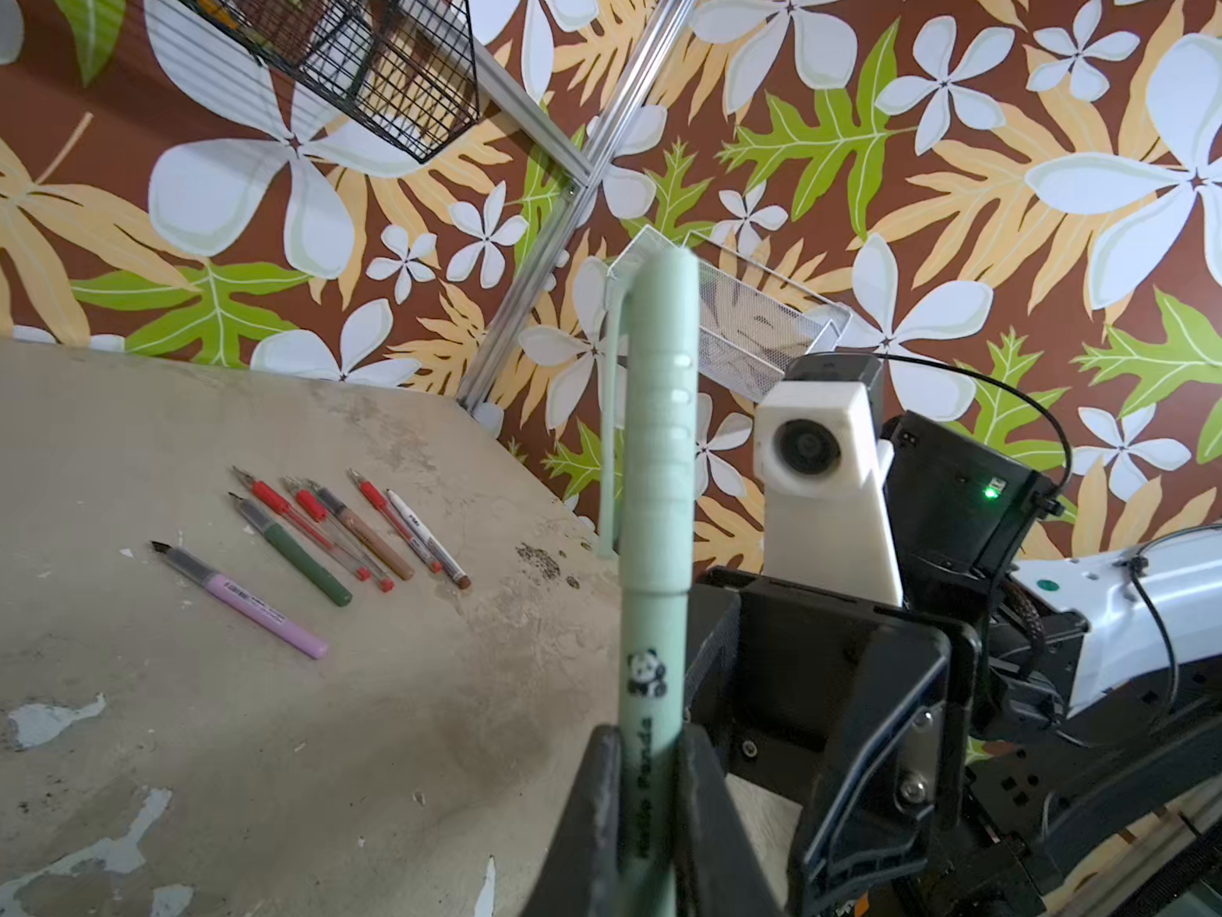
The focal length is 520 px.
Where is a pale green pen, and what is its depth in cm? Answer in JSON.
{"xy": [662, 300], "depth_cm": 9.0}
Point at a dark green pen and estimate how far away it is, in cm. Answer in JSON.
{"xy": [262, 521], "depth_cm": 39.0}
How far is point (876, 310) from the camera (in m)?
0.65
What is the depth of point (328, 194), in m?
0.55
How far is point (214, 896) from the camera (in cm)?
22.0
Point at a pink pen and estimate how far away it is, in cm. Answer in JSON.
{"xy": [220, 586], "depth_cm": 32.5}
